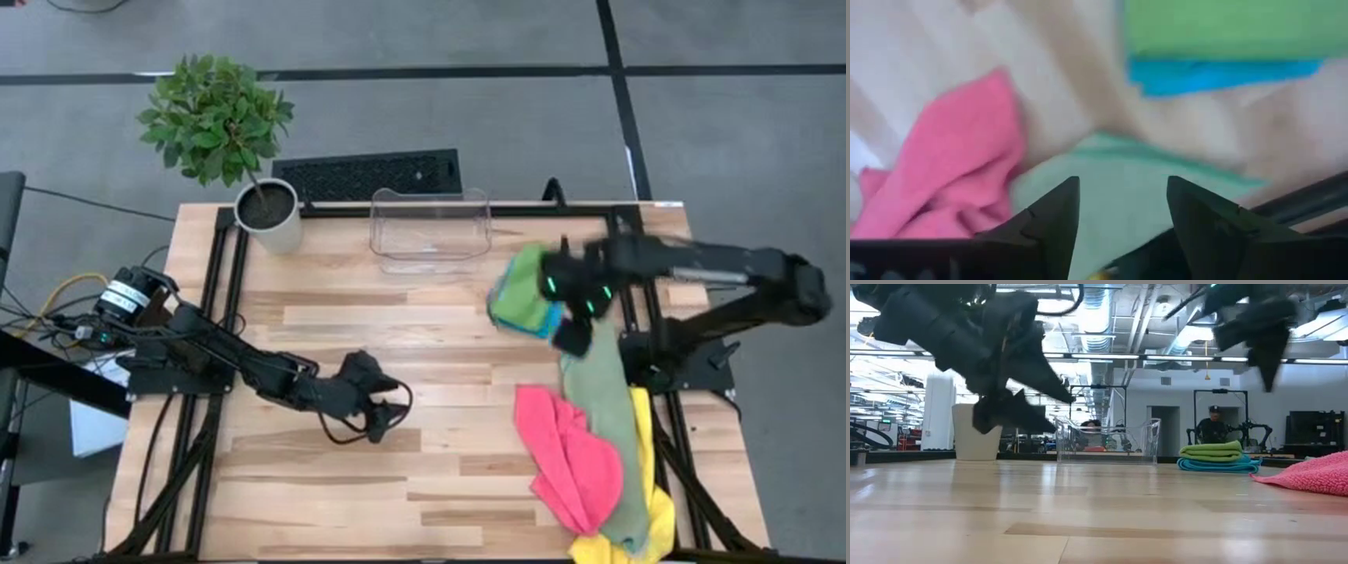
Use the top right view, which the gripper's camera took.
measured fingertip distance to the pink towel at pixel [952, 163]:
17 centimetres.
measured fingertip distance to the pale sage towel at pixel [1106, 195]:
13 centimetres.
